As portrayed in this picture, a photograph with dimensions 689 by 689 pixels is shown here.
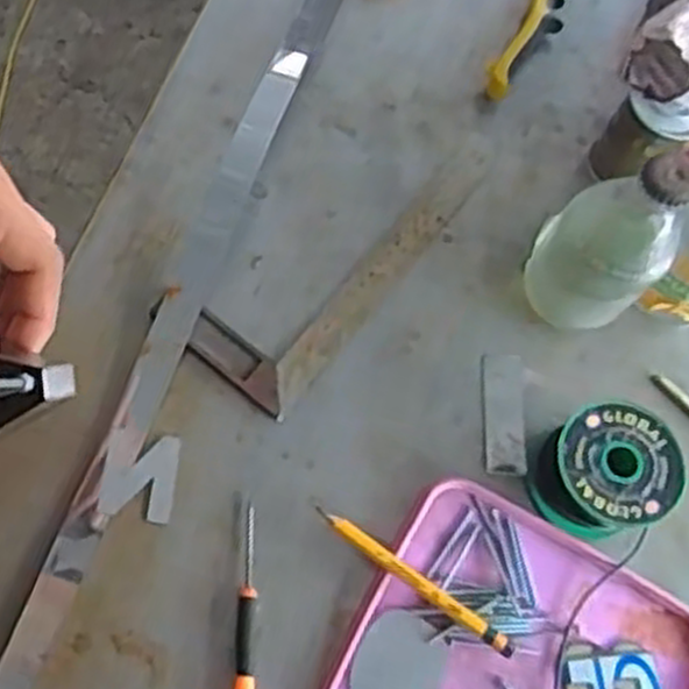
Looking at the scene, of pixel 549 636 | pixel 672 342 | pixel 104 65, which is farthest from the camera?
pixel 104 65

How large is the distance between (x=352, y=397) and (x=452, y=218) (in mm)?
150

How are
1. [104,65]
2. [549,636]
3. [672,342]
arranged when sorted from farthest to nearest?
[104,65]
[672,342]
[549,636]

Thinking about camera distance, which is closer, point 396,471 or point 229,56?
point 396,471

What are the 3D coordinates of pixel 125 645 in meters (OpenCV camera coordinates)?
(-0.130, 0.174, 0.555)

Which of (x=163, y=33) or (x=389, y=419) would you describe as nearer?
(x=389, y=419)

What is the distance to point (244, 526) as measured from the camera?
578 mm

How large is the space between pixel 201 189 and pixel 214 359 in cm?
13.1

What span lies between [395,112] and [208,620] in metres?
0.376

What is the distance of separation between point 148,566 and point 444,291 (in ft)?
0.863

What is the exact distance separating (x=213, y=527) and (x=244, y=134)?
344mm

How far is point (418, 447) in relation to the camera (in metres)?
0.610

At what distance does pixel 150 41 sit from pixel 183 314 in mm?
1081

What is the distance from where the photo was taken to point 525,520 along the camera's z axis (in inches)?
23.59

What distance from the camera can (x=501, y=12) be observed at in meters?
0.720

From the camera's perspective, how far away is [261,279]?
63.0 centimetres

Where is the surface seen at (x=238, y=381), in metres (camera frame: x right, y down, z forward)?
(-0.071, 0.023, 0.603)

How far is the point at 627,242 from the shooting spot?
534mm

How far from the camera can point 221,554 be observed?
57.4 centimetres

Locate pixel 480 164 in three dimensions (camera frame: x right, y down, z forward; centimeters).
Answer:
(9.8, -13.3, 67.6)

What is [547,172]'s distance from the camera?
68.0 centimetres

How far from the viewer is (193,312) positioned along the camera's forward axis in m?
0.616
